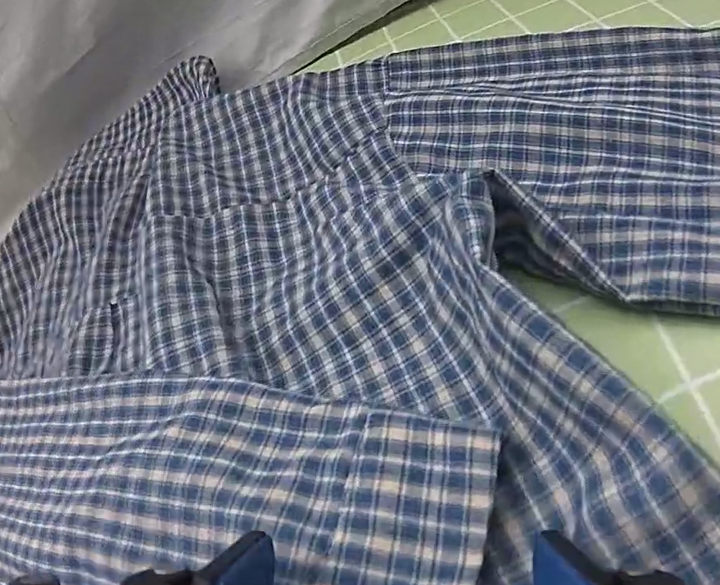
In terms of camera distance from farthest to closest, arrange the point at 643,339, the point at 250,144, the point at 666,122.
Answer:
the point at 250,144
the point at 666,122
the point at 643,339

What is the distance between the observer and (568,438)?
0.457 ft

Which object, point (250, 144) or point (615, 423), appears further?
point (250, 144)

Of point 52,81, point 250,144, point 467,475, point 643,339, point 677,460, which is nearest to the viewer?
point 677,460

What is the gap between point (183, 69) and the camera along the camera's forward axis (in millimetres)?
436

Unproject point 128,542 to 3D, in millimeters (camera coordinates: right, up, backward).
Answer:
(-68, -69, -156)

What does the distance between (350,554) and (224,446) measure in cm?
6.1

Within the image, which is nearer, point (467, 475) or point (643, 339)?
point (467, 475)

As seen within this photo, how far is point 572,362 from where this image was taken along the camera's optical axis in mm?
140

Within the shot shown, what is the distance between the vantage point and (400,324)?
0.207 meters

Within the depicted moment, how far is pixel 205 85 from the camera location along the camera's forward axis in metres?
0.412

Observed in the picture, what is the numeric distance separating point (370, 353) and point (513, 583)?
9.9cm

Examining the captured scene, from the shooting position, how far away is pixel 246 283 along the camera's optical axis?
10.57 inches

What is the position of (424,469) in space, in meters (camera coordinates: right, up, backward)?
(0.015, -0.042, -0.142)

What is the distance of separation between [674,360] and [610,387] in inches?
1.69

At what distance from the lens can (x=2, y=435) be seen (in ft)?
0.750

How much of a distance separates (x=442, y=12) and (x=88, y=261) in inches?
11.36

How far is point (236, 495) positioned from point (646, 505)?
0.106m

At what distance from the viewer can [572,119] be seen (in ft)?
0.757

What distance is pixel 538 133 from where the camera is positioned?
0.776ft

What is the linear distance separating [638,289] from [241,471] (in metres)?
0.128

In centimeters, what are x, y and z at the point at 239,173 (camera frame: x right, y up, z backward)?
(-6.6, 6.6, -32.6)

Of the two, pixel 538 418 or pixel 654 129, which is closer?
pixel 538 418
